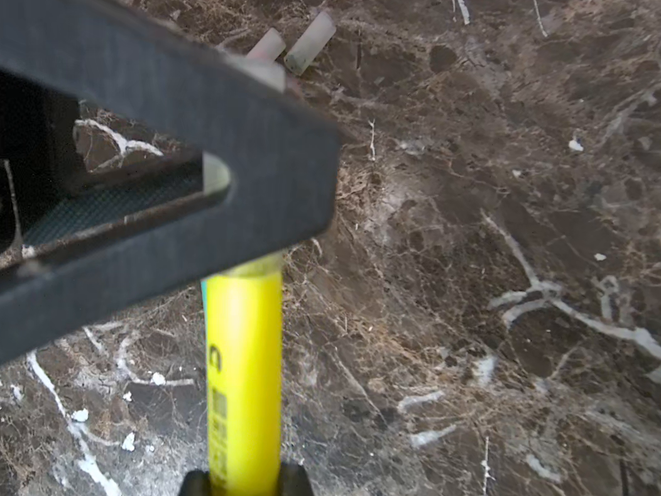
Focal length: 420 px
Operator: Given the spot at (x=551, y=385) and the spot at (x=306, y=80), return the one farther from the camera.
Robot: spot at (x=306, y=80)
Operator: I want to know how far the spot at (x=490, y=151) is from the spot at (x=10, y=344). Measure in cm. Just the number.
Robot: 25.5
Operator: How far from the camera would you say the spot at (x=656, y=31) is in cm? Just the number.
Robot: 26.8
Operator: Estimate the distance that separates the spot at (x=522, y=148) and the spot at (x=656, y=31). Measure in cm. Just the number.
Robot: 8.9
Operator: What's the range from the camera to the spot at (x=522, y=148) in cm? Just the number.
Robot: 26.0
